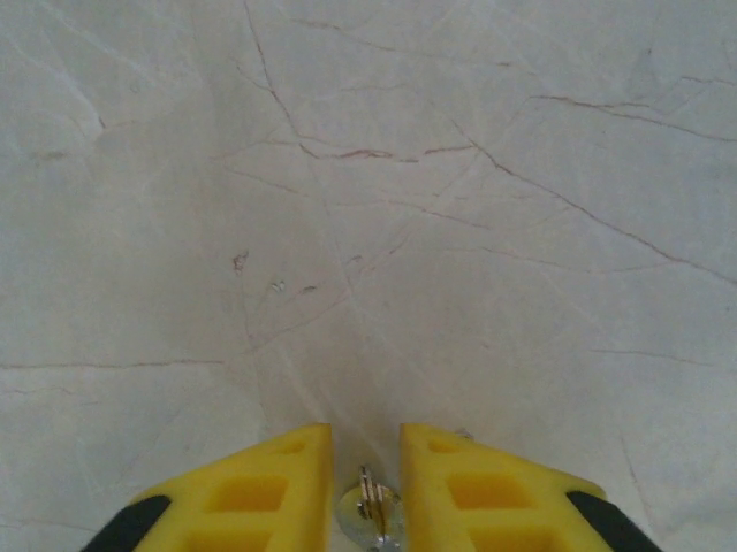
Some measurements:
Q1. In the gripper's camera frame: up or down to point at the small silver key @ (371, 507)?
A1. Down.

